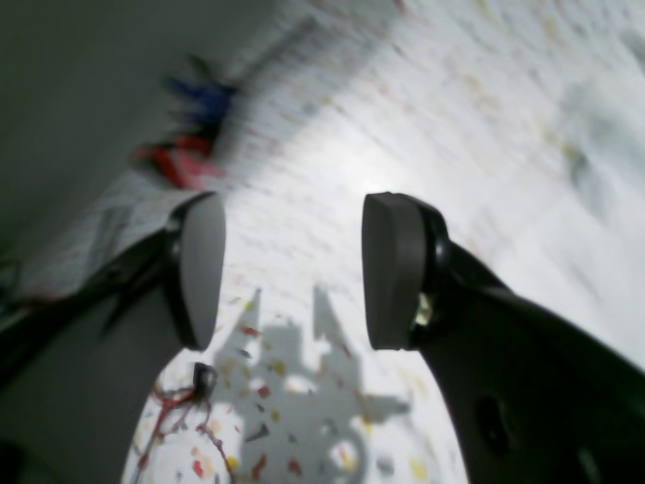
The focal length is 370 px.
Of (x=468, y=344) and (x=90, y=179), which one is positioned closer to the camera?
(x=468, y=344)

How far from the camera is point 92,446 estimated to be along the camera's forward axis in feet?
0.205

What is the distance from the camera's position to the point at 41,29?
1.285 feet

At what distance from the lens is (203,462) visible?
322 millimetres

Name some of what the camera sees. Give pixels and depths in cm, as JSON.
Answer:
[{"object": "clamp", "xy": [188, 141], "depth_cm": 44.7}]

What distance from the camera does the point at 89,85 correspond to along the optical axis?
1.500 feet

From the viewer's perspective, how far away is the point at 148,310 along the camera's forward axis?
0.079m

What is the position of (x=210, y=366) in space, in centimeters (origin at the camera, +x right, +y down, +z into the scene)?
(-11.1, 12.4, 35.5)

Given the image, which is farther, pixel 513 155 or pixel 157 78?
pixel 157 78

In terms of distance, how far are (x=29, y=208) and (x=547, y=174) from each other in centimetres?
66.4

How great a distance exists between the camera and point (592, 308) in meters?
0.263

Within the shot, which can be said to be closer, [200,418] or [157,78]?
[200,418]

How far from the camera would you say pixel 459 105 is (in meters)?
0.350

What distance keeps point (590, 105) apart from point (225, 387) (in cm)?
39.8

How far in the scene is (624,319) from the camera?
0.833ft

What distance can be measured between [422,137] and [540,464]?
0.331 meters

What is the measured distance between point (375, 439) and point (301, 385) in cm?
7.6

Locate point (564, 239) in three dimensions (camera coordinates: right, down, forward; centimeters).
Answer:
(18.1, -0.2, 28.2)
